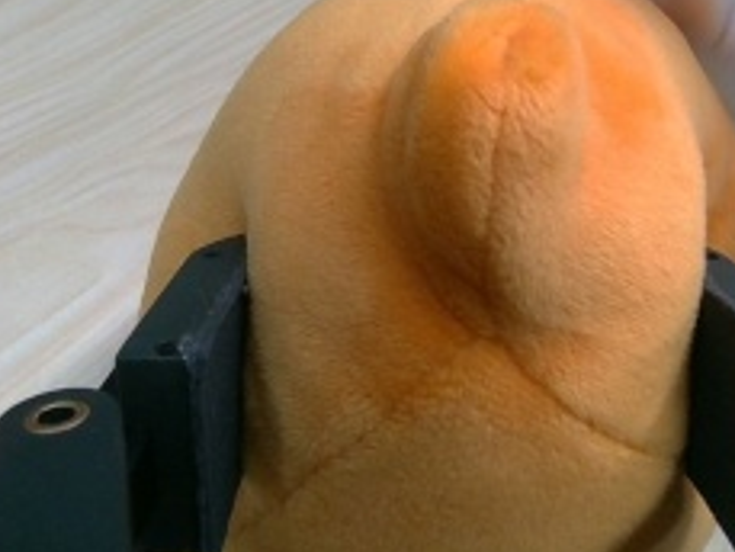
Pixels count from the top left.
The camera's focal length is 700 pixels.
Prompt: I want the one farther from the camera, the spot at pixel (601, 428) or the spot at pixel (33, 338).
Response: the spot at pixel (33, 338)

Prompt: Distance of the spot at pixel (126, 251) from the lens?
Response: about 21.1 cm

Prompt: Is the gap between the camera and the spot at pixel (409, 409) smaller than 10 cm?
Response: yes

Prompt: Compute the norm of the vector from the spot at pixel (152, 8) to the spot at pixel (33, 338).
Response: about 19.0 cm

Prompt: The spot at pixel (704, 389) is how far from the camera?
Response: about 8.1 cm

